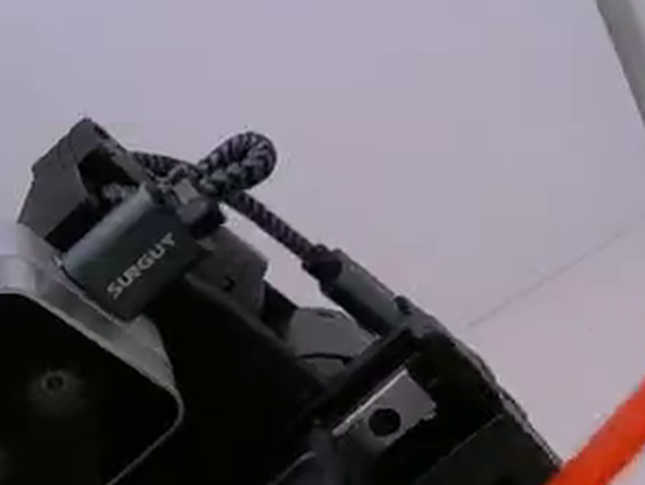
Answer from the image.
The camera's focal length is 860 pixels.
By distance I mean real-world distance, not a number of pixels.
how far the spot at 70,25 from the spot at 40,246 Straight line: 664 millimetres.
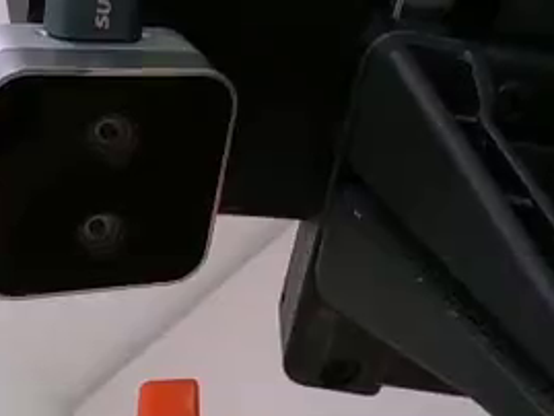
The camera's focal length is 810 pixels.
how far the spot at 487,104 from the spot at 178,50 Straight line: 51 millimetres.
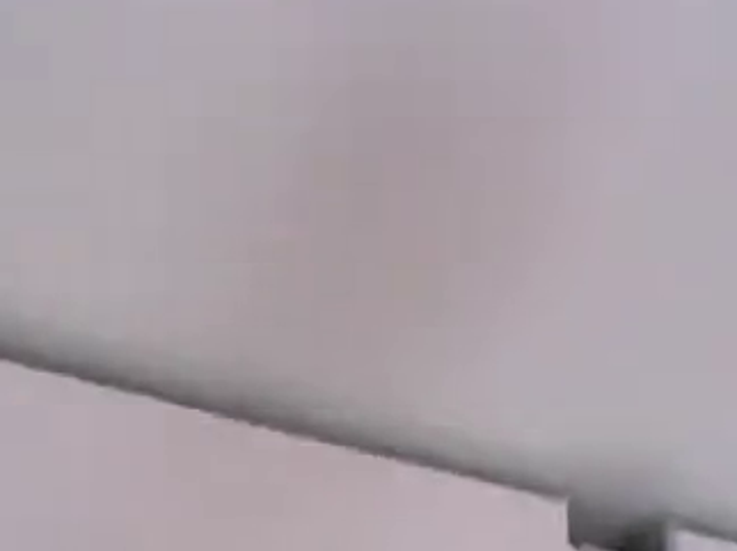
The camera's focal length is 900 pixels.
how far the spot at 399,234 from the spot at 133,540 Straight line: 202 millimetres.
